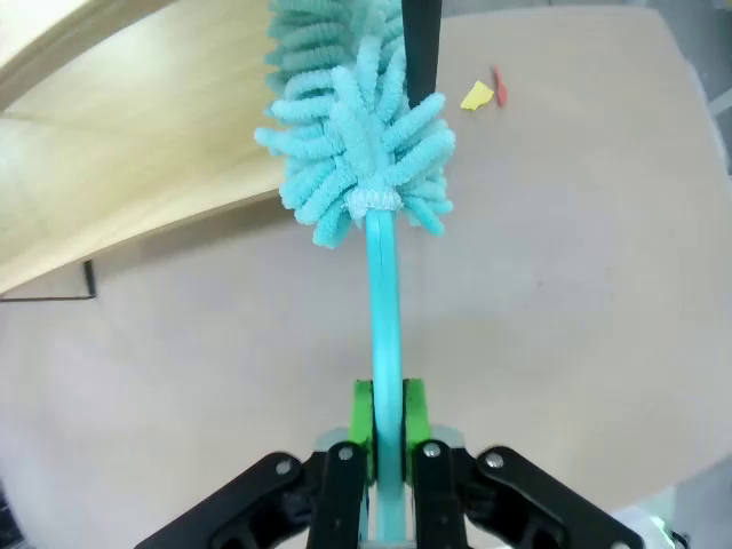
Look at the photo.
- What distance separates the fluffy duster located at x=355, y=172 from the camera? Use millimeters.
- About 130 millimeters.
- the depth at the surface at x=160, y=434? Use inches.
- About 17.8 inches.
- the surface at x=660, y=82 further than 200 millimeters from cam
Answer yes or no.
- Yes.
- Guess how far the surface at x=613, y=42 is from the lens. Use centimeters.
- About 32.5 centimeters.
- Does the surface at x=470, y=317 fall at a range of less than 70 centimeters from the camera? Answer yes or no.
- Yes.
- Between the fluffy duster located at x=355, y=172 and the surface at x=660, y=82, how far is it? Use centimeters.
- About 40.8 centimeters.
